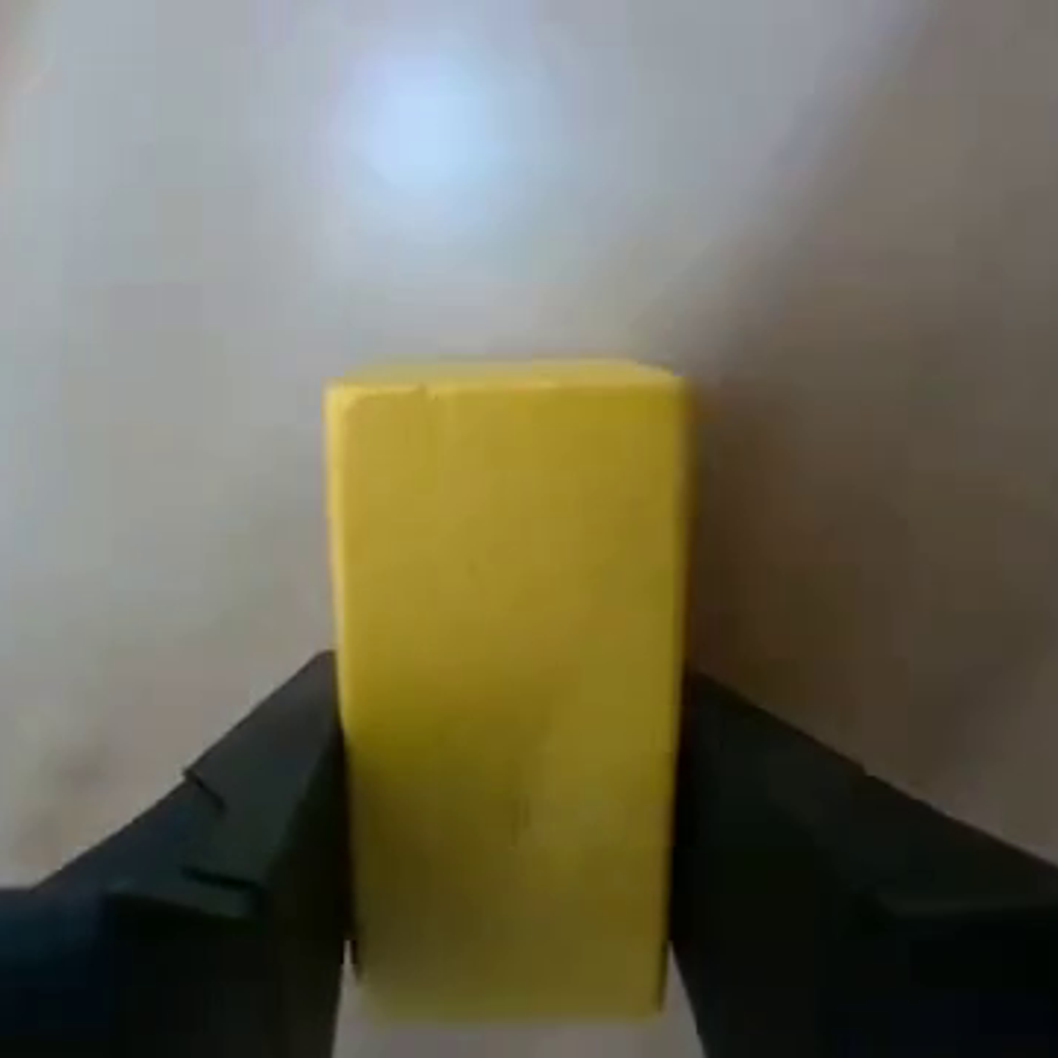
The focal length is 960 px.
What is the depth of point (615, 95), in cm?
9.7
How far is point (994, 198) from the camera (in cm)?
9.1
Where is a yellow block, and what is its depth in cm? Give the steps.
Pixel: (504, 465)
Opposite edges: (342, 690), (677, 690)
Apparent size = 677 − 342 = 335 px
True size ≈ 2.9 cm
Depth = focal length × true size ÷ apparent size = 960 × 2.9 ÷ 335 = 8.3 cm
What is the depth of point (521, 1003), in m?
0.089
